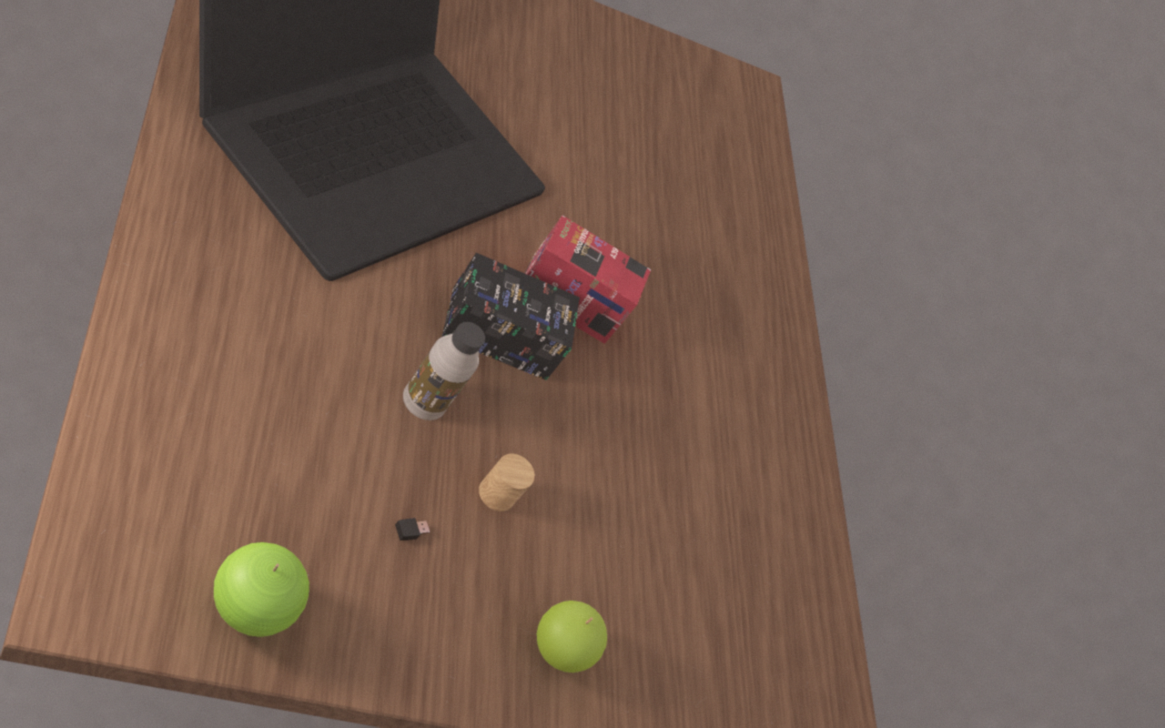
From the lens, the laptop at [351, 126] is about 1.58 m away.
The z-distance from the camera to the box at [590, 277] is 1.52 m.
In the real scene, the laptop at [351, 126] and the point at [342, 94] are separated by 0.05 m, point to point.
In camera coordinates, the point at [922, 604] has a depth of 2.50 m.
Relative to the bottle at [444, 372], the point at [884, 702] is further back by 0.97 m.
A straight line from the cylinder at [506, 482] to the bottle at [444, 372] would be 0.12 m long.
